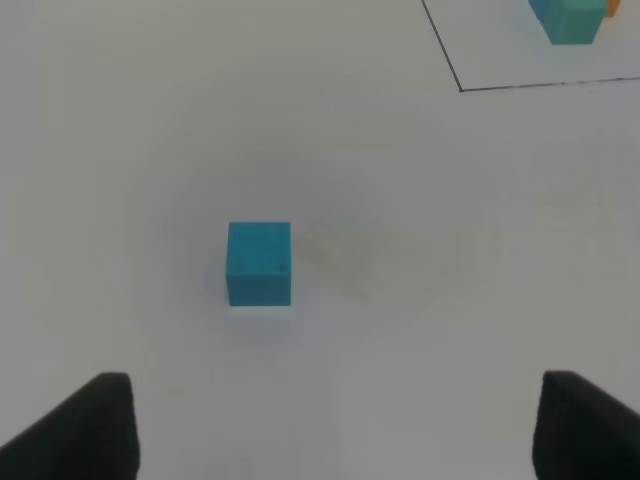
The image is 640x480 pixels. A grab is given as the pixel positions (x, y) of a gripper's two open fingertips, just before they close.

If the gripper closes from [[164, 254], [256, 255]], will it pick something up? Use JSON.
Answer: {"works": false, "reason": "finger_hits_object"}

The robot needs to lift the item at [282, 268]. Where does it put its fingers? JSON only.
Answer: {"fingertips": [[213, 270], [305, 270]]}

